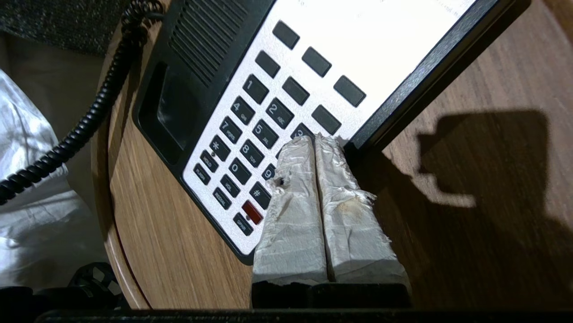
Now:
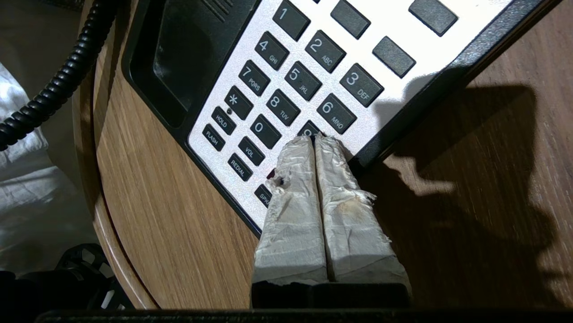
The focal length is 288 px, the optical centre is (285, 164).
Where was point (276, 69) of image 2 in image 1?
[246, 124]
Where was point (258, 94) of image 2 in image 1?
[234, 142]
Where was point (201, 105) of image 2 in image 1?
[194, 145]
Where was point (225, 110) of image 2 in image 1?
[210, 153]
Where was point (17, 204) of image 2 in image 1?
[38, 225]
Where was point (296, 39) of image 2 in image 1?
[259, 103]
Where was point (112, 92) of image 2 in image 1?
[125, 131]
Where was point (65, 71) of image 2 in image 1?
[87, 116]
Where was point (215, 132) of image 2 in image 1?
[202, 169]
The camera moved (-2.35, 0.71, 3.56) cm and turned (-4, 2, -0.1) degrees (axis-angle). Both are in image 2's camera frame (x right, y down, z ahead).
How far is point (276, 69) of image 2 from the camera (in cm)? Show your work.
Same point in image 1: (246, 124)
Lens distortion: small
With the camera's turn undone = (246, 124) rotated by (4, -2, 0.1) degrees = (235, 103)
Disparity in x = 235 - 276 = -41 px
Pixels from centre = 235 - 285 = -50 px
Depth = (focal length × move right - pixels from centre × move ahead) / disparity = (288 × (-2.35) - (-50) × 3.56) / (-41) = (-676.8 - (-178)) / (-41) = -498.8 / (-41) = 12.2 cm
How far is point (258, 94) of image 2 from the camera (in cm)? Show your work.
Same point in image 1: (234, 142)
Lens distortion: small
With the camera's turn undone = (234, 142) rotated by (4, -2, 0.1) degrees = (223, 121)
Disparity in x = 223 - 258 = -35 px
Pixels from centre = 223 - 285 = -62 px
Depth = (focal length × move right - pixels from centre × move ahead) / disparity = (288 × (-2.35) - (-62) × 3.56) / (-35) = (-676.8 - (-220.72)) / (-35) = -456.08 / (-35) = 13.0 cm
